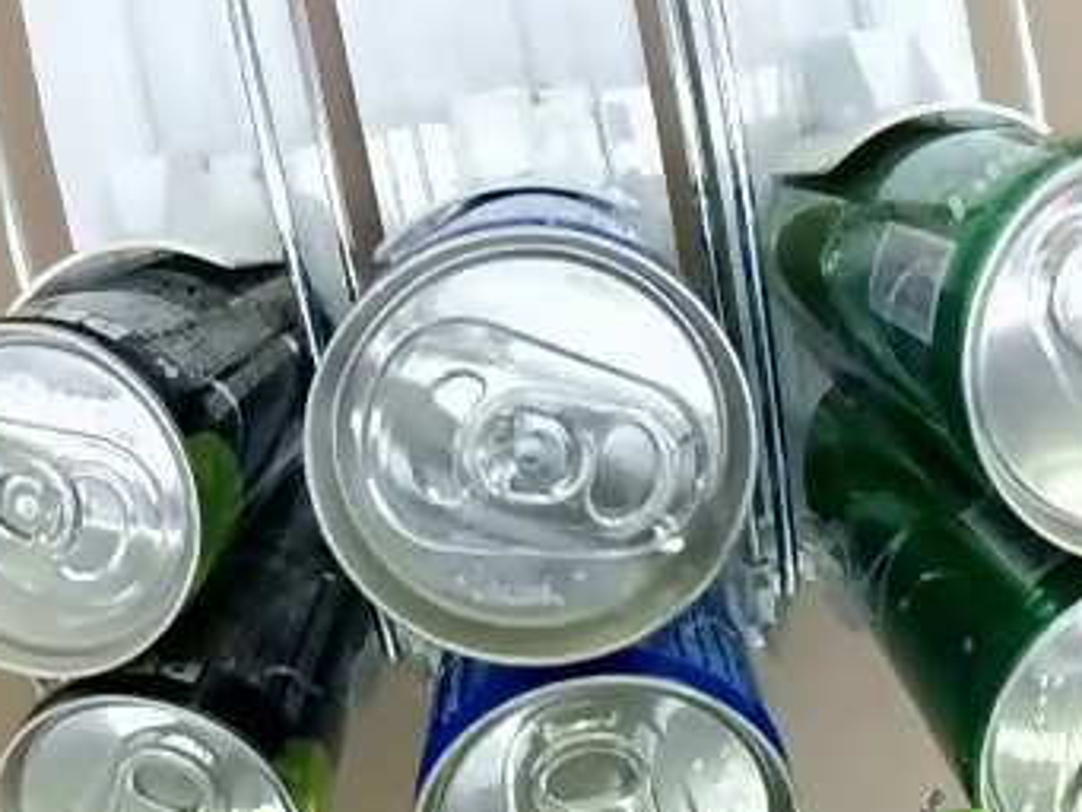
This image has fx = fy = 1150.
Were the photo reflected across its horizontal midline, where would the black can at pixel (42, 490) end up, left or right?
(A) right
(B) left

(B)

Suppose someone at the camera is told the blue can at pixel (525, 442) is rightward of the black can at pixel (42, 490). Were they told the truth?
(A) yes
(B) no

(A)

